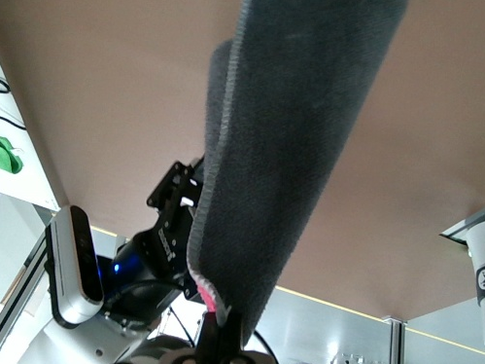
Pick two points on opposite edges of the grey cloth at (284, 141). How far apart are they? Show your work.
Real size ~ 6.2 cm
Edges: (207, 107), (333, 164)
Size in pixels = sqrt((333 - 207)**2 + (164 - 107)**2) = 138 px
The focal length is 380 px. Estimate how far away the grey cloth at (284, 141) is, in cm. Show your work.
Depth = focal length * real size / size in pixels = 380 * 6.2 / 138 = 17.1 cm
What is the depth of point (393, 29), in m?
0.16
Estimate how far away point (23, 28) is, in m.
0.60
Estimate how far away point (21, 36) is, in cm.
61.8
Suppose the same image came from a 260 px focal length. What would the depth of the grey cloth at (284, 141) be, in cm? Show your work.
Depth = focal length * real size / size in pixels = 260 * 6.2 / 138 = 11.7 cm
